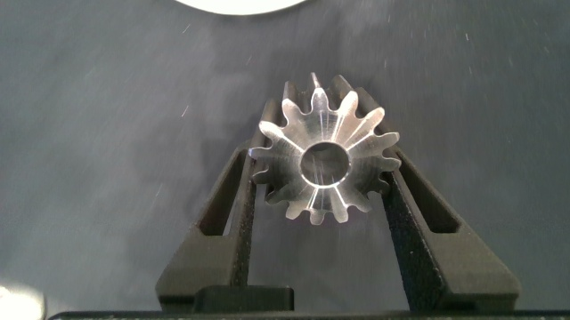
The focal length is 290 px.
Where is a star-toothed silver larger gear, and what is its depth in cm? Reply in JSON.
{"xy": [323, 160], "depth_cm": 9.9}
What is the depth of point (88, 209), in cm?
17.6
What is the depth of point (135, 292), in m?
0.201
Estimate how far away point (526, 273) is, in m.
0.189
